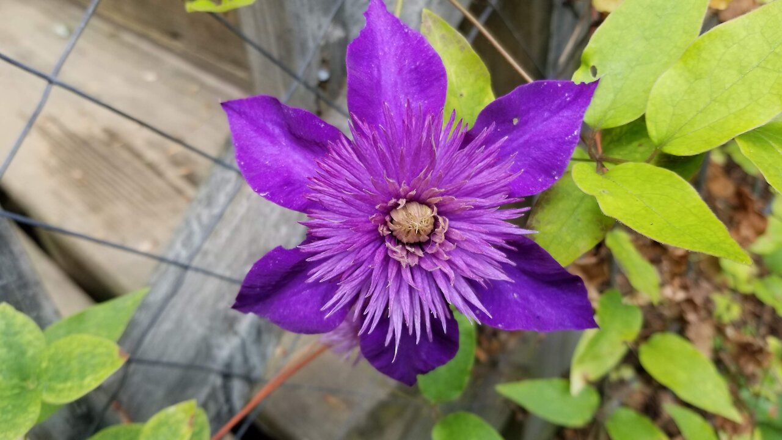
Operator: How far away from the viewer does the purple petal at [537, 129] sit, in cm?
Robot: The camera is 19.1 centimeters from the purple petal at [537, 129].
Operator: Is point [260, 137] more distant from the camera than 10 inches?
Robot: no
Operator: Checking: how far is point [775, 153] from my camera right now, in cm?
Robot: The camera is 20.2 centimeters from point [775, 153].
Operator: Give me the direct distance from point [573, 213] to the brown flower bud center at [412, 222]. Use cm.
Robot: ~6.6 centimeters
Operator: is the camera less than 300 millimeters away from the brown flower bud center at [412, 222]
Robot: yes
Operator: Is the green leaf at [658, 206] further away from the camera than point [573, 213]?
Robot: no
